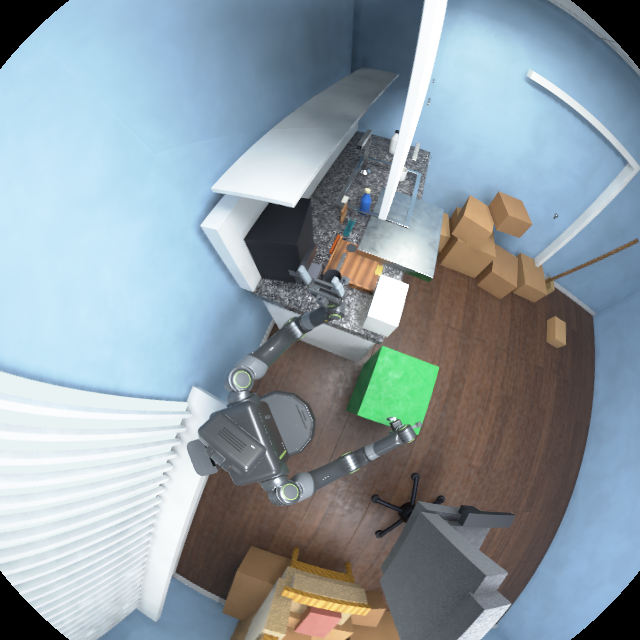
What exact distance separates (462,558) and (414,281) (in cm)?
226.6

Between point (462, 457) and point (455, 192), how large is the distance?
264.7cm

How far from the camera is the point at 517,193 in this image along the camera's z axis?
5.447ft

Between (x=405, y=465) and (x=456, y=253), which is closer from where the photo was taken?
(x=405, y=465)

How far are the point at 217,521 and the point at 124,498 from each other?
4.410ft

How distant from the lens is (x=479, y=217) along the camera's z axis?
1.708 metres

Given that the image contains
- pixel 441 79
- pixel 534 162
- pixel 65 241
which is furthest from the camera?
pixel 534 162

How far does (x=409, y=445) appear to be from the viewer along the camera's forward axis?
5.946 feet

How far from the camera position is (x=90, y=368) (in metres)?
0.518

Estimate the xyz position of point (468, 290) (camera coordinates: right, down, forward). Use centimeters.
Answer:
(158.6, -31.5, 227.5)

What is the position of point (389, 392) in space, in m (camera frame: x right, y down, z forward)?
(0.387, 0.404, 1.288)

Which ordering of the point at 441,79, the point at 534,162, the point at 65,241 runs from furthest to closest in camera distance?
the point at 534,162 > the point at 441,79 > the point at 65,241

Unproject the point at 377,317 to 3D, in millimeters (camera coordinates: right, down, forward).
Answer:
(249, -11, 1041)

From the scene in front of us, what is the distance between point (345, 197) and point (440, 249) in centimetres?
144.3

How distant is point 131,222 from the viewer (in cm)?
52.9

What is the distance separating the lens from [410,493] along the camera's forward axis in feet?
5.450

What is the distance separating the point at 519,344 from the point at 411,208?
2.001 meters

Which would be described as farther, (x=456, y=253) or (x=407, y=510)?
(x=456, y=253)

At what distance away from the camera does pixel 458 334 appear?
212.3 centimetres

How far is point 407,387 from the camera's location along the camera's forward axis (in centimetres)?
129.3

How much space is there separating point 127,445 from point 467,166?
3153mm

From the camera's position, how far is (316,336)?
1747 mm
